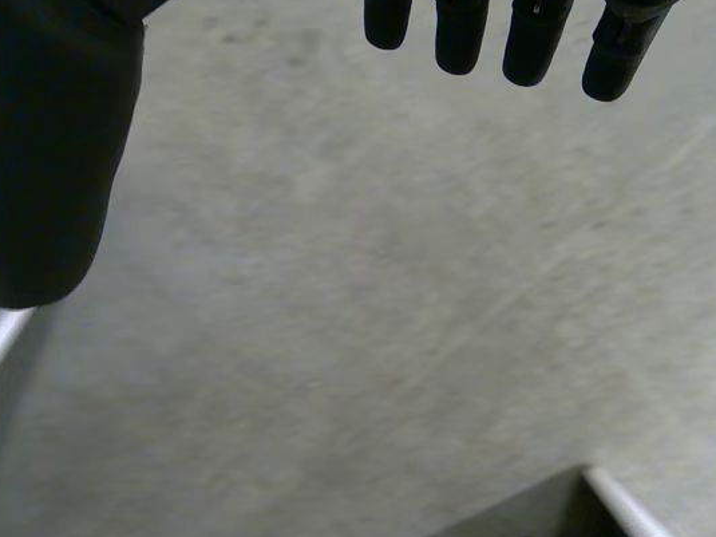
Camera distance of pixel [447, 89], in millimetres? About 642 mm.
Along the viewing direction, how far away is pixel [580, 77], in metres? Depth: 0.668 m.
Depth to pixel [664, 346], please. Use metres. Around 0.930 m.
